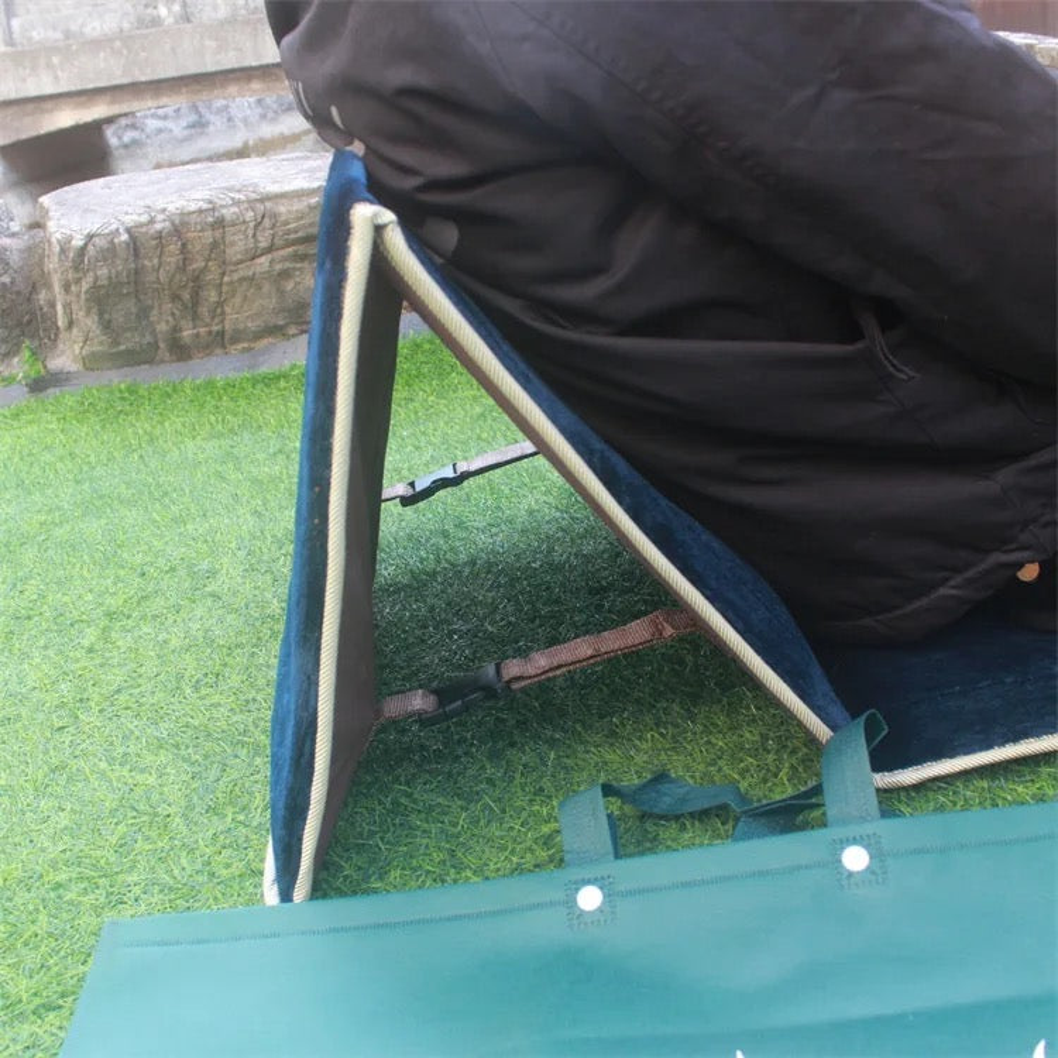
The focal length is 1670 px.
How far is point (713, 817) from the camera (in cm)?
100.8
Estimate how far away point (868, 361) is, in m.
0.93
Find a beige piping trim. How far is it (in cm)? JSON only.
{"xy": [339, 525], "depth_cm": 90.7}
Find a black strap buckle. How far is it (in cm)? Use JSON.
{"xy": [466, 693], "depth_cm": 106.9}
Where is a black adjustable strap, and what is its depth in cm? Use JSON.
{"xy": [457, 474], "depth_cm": 130.2}
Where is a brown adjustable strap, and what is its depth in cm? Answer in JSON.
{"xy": [535, 666], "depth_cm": 106.7}
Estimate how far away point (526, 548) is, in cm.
137.8
